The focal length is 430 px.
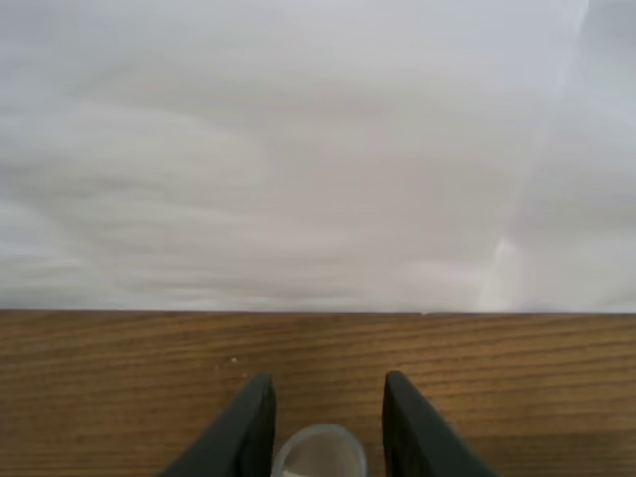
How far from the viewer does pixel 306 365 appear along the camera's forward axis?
253 millimetres

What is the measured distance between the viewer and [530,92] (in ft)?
0.587

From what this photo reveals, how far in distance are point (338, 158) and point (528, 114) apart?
86 mm

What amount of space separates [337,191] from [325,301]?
90 mm

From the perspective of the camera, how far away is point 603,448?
21.0cm

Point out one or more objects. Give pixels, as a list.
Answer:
- test tube (322,455)

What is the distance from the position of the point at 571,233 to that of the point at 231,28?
0.200 metres

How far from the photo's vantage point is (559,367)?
0.816ft

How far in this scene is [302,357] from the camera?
257 millimetres

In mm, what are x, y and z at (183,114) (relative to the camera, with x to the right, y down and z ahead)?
(-60, -55, 191)

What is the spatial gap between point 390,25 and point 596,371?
224 millimetres

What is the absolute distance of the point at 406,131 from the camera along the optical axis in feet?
0.632

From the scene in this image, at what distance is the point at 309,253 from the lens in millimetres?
249

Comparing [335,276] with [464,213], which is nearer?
[464,213]

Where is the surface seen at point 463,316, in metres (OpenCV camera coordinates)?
(0.096, 0.051, 0.281)

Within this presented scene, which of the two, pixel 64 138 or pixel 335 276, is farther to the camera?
pixel 335 276

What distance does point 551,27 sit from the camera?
0.162 meters

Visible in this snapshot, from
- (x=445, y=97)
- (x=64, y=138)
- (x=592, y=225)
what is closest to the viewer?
(x=445, y=97)
